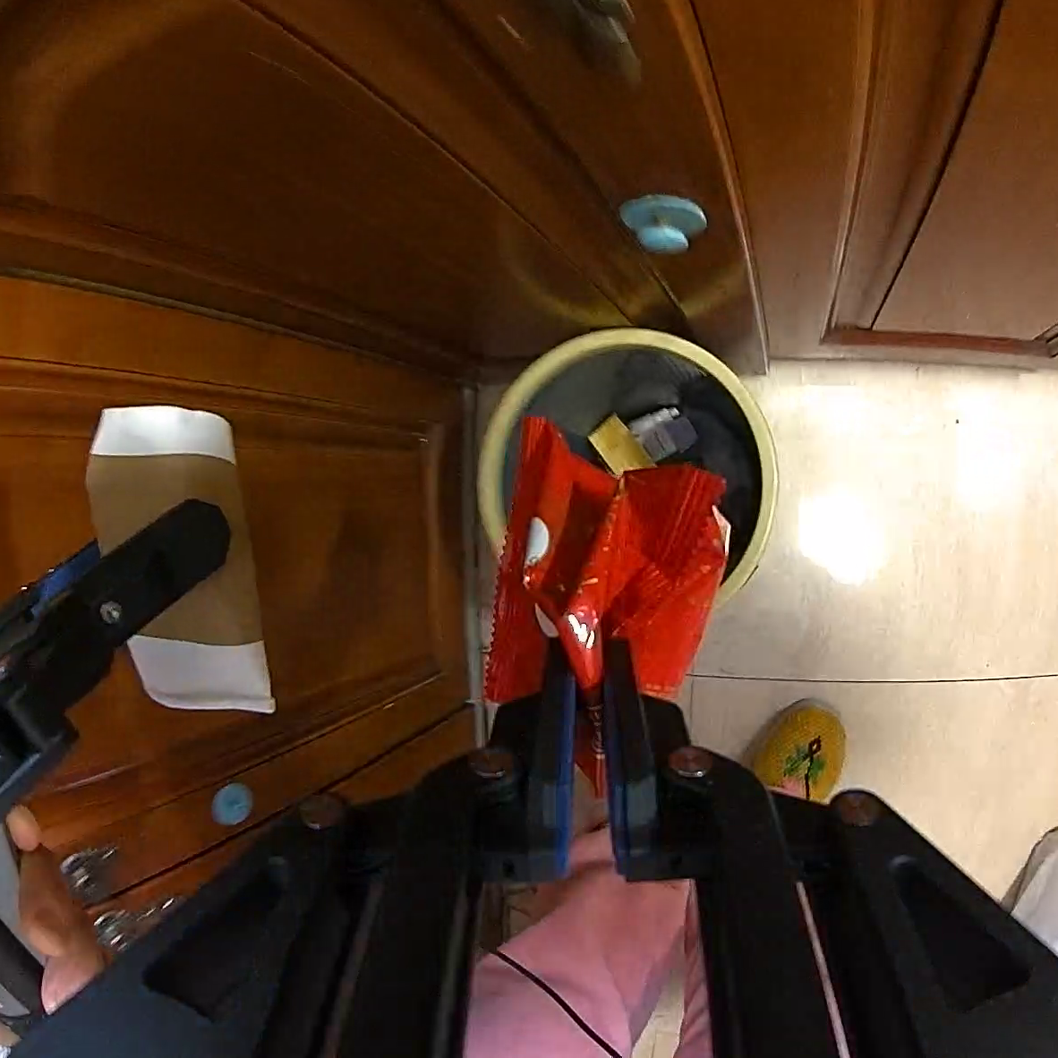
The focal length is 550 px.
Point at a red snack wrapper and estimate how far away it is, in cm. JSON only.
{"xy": [601, 555], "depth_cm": 11.8}
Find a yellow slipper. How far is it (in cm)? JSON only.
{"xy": [799, 753], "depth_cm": 54.7}
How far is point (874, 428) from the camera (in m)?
0.551
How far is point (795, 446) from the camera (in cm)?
58.3
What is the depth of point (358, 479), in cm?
49.9
